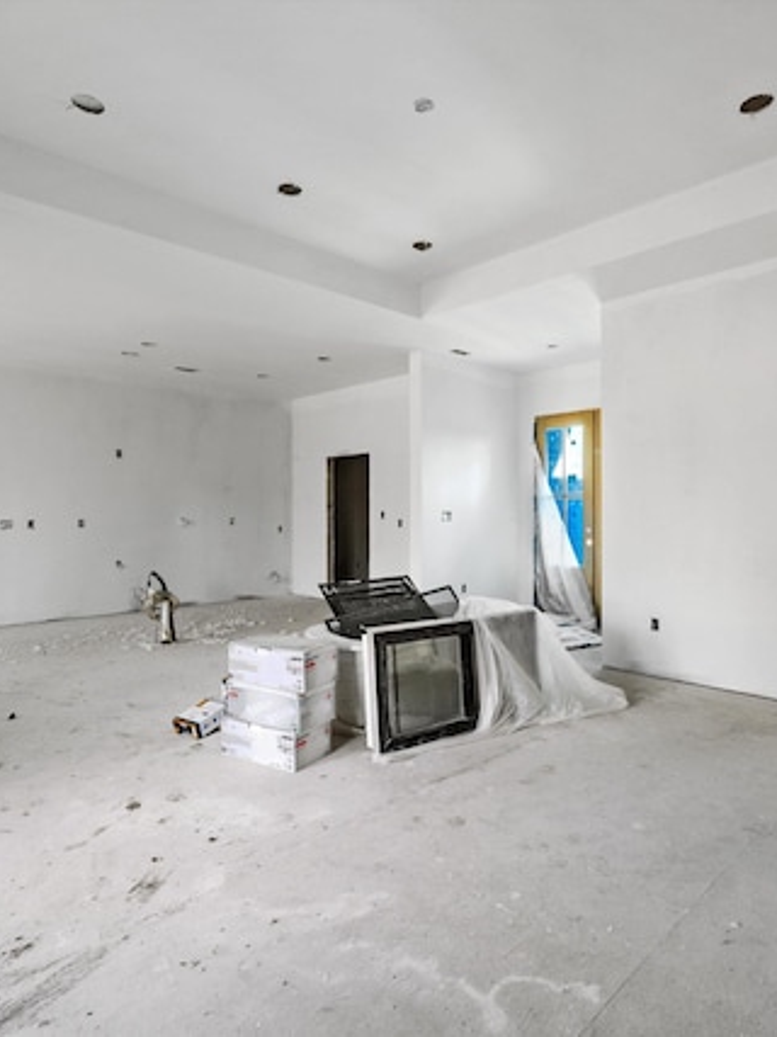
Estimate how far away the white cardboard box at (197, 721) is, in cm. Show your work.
Edge pixels: (175, 732), (222, 706)
Real size ≈ 28.3 cm
Apparent size = √((222 - 175)² + (732 - 706)²) = 54 px
Focal length ≈ 690 px
Depth = focal length · real size / apparent size = 690 · 28.3 / 54 = 361.6 cm
